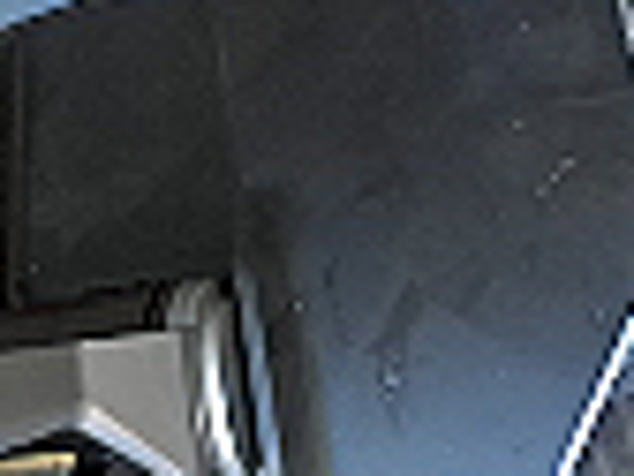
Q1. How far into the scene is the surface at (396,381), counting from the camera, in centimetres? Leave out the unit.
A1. 38.2

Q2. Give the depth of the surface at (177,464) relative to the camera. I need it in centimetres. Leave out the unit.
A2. 27.9

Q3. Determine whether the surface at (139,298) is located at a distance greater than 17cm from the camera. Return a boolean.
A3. True

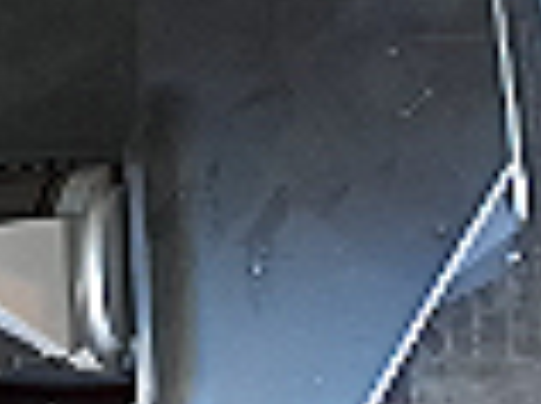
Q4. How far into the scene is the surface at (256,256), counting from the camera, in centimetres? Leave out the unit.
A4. 39.2

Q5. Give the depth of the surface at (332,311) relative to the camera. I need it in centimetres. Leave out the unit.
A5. 38.8

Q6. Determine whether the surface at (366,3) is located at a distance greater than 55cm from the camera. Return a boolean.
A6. False

